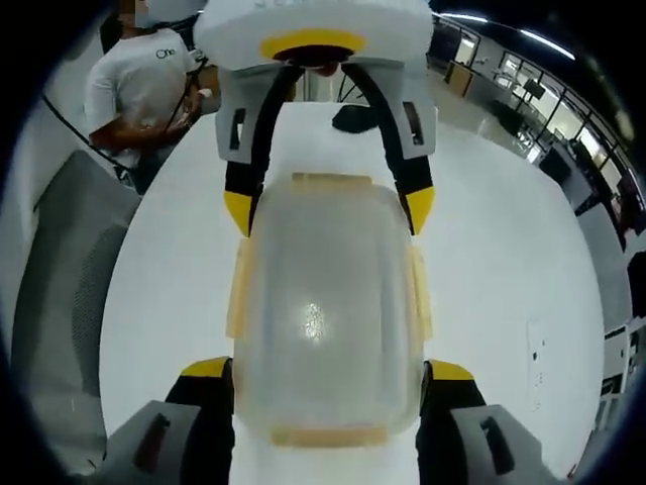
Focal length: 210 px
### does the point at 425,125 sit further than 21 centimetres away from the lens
No.

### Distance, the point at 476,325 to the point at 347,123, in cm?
34.8

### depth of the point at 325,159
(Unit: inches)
10.9

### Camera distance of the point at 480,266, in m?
0.214

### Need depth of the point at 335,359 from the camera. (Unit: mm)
127

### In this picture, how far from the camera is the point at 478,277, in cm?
20.7

